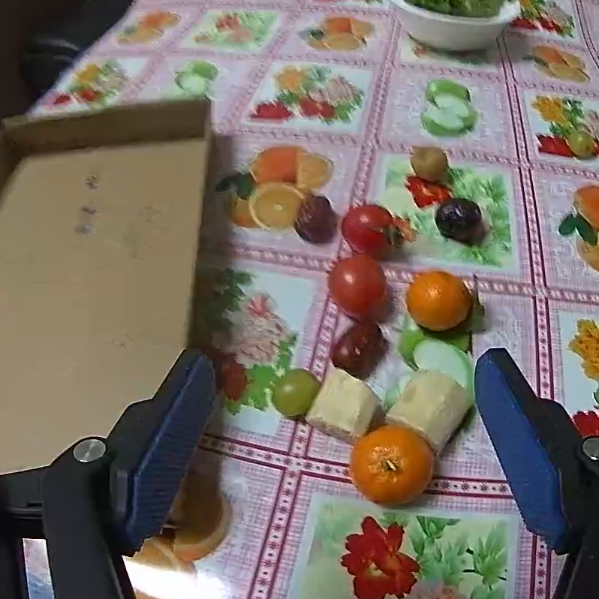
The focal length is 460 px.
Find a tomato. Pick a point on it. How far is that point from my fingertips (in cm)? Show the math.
Where the fingertips would meet: at (342, 356), depth ≈ 13.1 cm
Tomato: at (356, 279), depth ≈ 24.4 cm
Forward = object depth - fingertip depth = 24.4 - 13.1 = 11.3 cm
Right of the fingertips ≈ 0.7 cm
Down from the fingertips ≈ -1.2 cm
Distance = √(forward² + right² + down²) = √(11.3² + 0.7² + (-1.2)²) = 11.4 cm
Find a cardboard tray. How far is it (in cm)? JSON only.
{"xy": [47, 313], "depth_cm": 24.4}
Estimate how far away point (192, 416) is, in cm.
9.2
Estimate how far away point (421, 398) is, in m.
0.198
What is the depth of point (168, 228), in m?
0.294
